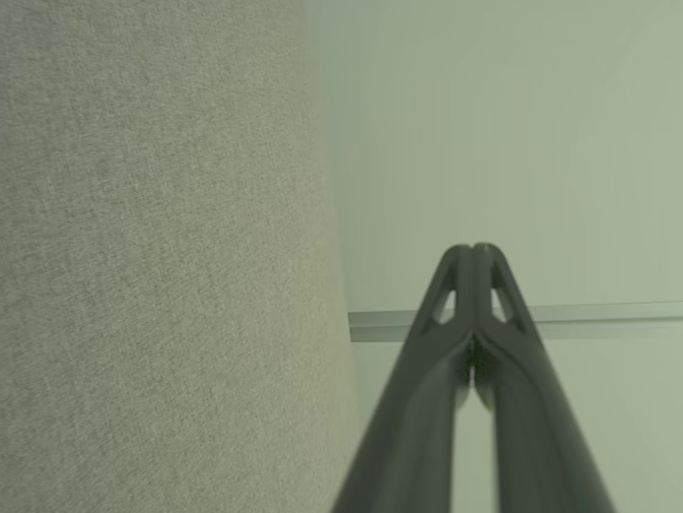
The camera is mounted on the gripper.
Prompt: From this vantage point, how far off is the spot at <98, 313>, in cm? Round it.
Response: Its depth is about 23 cm.

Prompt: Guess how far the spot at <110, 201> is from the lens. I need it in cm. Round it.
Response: 23 cm from the camera.

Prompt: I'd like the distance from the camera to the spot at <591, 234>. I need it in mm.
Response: That's 762 mm.

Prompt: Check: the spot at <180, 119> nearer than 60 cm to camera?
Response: Yes

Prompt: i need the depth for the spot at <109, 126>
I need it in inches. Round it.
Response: It's 9 in away.

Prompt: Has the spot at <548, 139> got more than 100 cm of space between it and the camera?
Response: No

